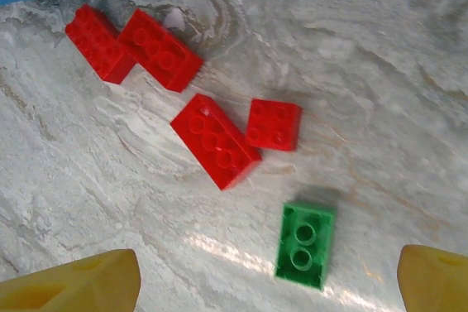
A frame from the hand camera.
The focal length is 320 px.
the small green two-stud brick at [304, 241] lateral offset from jaws: 23mm right
forward distance from the fingertips along the gripper's axis to the small green two-stud brick at [304, 241]: 84mm
